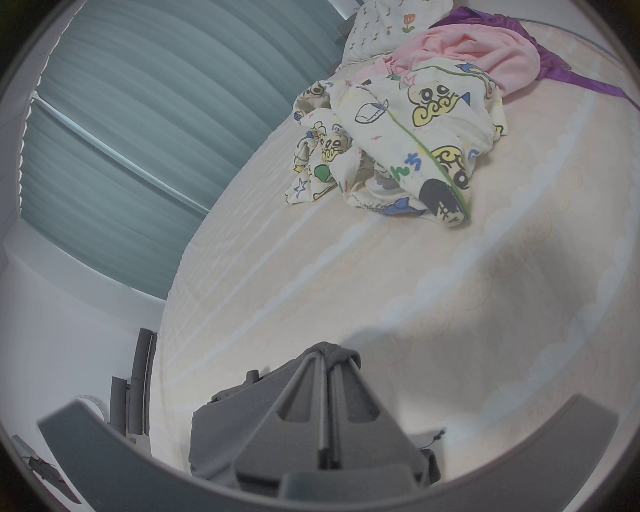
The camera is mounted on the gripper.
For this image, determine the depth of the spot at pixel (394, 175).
9.5 cm.

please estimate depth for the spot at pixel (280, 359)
15.0 cm.

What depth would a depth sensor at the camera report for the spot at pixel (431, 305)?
9.4 cm.

